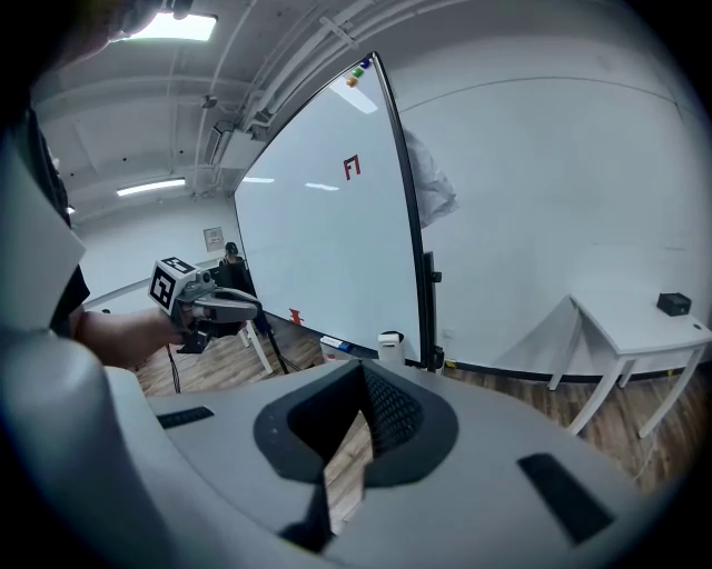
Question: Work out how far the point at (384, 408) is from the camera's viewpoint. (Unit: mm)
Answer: It's roughly 80 millimeters from the lens.

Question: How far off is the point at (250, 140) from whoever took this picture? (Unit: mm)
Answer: Its depth is about 1701 millimeters.

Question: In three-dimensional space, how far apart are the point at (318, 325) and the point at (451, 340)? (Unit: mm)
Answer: Around 1137 millimeters.

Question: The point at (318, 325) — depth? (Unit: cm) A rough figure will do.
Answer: 71 centimeters, roughly.

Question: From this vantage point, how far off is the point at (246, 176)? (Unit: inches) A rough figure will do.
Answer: It's about 31 inches away.

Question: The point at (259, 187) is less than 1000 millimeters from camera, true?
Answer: Yes

